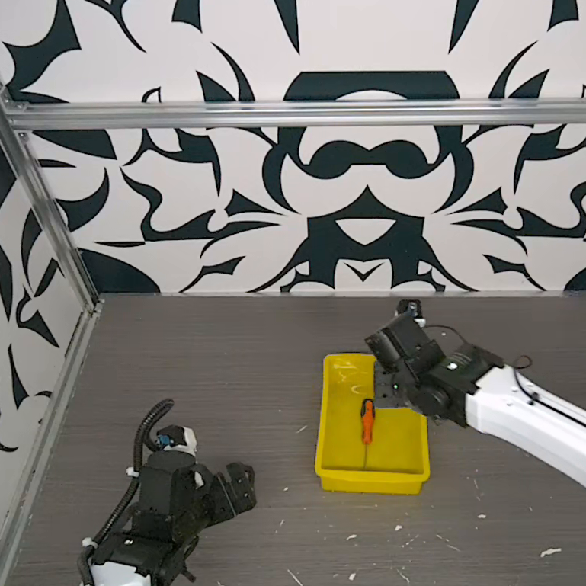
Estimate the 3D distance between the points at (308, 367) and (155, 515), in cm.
43.7
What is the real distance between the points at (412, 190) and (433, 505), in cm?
57.7
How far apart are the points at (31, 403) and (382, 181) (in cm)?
76.8
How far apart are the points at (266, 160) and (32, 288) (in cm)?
49.5
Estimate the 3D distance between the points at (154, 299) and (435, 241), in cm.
61.9
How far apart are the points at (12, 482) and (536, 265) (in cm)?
109.5
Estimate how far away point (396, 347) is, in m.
0.673
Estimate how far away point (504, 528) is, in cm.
92.1
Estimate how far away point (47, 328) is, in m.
1.127
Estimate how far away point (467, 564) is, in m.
0.878
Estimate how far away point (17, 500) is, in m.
0.994
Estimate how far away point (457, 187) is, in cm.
108.4
